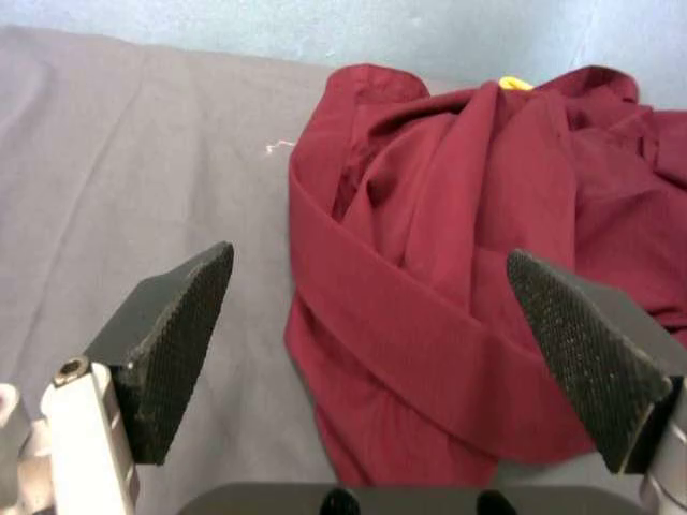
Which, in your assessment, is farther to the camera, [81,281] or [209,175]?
[209,175]

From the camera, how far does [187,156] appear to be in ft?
0.918

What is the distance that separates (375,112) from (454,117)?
6.0 centimetres

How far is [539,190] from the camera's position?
8.85 inches

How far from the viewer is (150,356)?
0.075 meters

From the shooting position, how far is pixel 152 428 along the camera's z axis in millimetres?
77

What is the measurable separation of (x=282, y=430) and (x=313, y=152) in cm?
13.3

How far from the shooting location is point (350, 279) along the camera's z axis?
0.176m

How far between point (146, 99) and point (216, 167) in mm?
112

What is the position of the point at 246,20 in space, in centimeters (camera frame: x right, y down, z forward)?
(-13.7, -27.0, 51.8)

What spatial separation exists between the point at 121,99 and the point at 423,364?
12.64 inches

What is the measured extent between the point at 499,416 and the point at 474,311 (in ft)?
0.132

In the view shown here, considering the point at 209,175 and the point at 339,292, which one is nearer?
the point at 339,292

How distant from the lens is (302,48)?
554 mm

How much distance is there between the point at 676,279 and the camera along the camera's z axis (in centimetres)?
22.3

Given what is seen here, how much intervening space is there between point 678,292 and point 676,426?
0.213 metres

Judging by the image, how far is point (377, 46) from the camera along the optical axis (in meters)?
0.581

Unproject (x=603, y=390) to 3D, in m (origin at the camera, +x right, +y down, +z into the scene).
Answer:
(0.063, 0.023, 0.082)

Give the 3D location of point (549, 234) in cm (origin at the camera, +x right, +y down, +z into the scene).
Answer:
(12.7, -1.2, 20.7)

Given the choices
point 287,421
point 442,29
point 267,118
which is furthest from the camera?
point 442,29

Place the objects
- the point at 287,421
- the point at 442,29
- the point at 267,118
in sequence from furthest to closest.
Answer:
the point at 442,29 → the point at 267,118 → the point at 287,421

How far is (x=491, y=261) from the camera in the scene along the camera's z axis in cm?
18.9

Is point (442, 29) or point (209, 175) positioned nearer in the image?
point (209, 175)
